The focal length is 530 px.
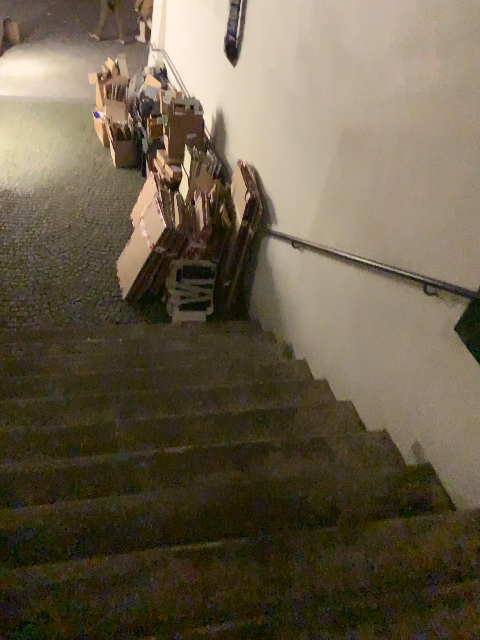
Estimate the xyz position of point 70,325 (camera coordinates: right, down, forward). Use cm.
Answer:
(-141, 10, 442)

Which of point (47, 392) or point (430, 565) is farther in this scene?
point (47, 392)

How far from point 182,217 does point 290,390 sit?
205 centimetres

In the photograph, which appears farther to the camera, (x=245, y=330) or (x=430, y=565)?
(x=245, y=330)

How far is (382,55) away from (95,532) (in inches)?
97.1

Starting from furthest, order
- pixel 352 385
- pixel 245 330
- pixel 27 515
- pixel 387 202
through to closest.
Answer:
1. pixel 245 330
2. pixel 352 385
3. pixel 387 202
4. pixel 27 515

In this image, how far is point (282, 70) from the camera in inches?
147

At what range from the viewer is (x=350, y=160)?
295cm

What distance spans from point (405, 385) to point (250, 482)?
2.87 feet

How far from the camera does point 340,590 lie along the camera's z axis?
176 cm

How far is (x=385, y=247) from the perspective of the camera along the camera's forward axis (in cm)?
267

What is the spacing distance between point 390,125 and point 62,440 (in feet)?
7.29

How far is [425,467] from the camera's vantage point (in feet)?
7.85

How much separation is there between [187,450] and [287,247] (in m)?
1.84

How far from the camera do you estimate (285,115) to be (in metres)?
3.75

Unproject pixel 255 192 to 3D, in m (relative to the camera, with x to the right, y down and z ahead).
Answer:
(0.13, -0.99, 4.35)

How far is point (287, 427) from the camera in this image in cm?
291

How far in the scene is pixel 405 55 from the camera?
94.0 inches

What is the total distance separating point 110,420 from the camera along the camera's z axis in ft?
9.41

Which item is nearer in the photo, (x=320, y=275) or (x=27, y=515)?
(x=27, y=515)

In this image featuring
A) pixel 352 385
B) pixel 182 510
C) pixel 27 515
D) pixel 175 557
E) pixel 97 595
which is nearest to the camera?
pixel 97 595

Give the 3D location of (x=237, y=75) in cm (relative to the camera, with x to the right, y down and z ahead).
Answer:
(-1, -210, 469)

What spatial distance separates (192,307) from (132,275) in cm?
61
